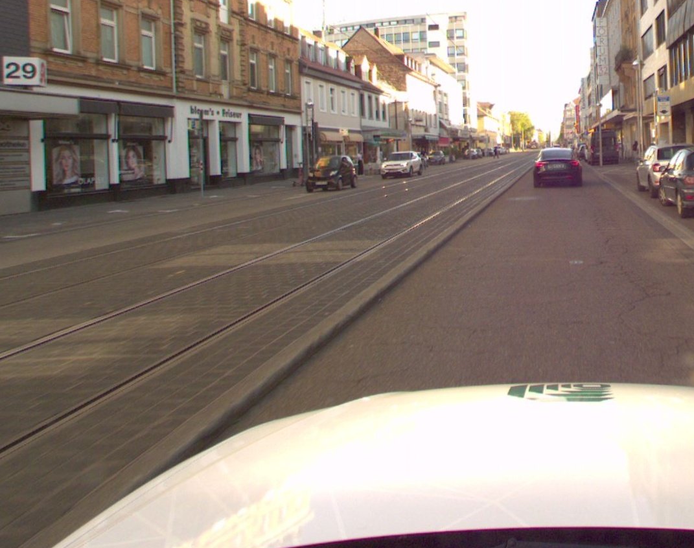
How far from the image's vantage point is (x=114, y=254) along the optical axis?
39.4 ft

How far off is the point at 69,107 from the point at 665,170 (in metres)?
18.4

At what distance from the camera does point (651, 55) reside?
35.2 m

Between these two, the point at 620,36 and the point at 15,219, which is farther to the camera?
the point at 620,36

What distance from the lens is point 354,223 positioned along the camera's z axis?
1393cm

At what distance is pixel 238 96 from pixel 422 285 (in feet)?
98.0

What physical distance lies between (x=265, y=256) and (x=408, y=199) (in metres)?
9.51

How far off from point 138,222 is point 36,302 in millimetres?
11783

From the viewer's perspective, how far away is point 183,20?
30376 millimetres

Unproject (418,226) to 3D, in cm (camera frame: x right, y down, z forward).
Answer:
(141, -86, 1244)

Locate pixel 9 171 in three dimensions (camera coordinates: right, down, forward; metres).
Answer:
(-9.70, -3.35, 23.14)

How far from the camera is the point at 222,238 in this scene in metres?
13.1

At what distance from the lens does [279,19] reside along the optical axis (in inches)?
1557

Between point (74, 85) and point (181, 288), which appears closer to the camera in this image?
point (181, 288)

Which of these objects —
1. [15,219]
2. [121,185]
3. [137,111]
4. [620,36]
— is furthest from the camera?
[620,36]

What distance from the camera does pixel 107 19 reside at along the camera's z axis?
2681 cm

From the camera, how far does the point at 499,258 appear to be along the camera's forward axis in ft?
28.6

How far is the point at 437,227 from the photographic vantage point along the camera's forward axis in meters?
11.8

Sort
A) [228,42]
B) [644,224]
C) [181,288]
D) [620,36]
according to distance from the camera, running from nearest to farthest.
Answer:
[181,288]
[644,224]
[228,42]
[620,36]

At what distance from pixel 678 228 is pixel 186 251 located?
27.3 ft

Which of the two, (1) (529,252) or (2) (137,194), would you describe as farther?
(2) (137,194)

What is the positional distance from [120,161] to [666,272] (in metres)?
26.4

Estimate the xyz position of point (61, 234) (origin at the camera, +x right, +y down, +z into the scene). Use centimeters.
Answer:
(-645, -116, 1827)
